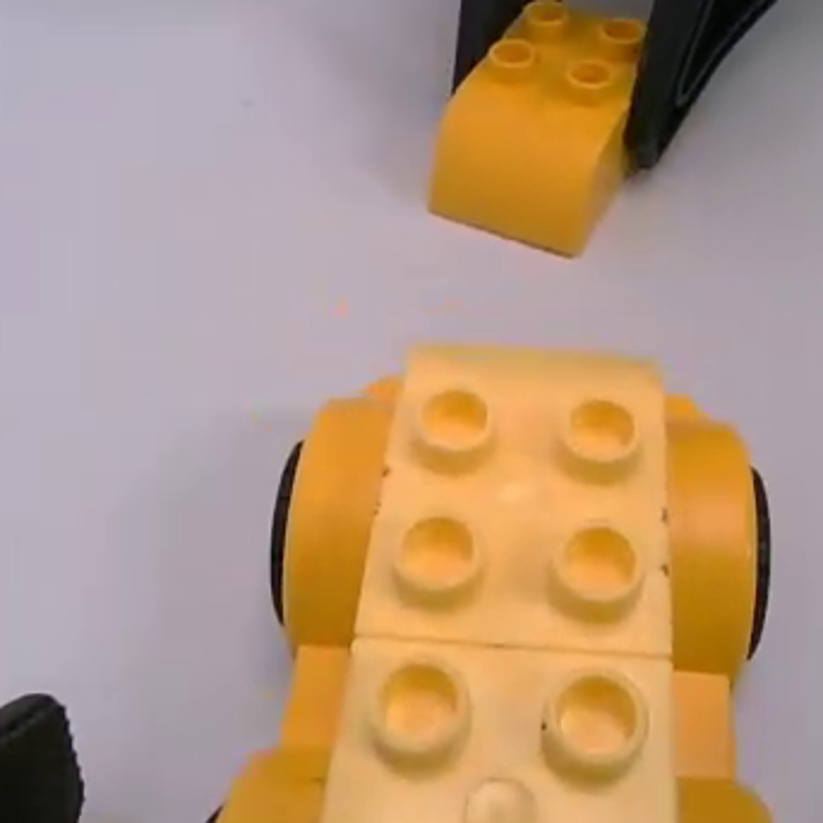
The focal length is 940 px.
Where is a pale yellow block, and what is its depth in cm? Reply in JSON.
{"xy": [519, 526], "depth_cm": 10.0}
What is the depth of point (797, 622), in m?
0.138
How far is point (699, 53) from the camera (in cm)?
19.0
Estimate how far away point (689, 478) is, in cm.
11.4
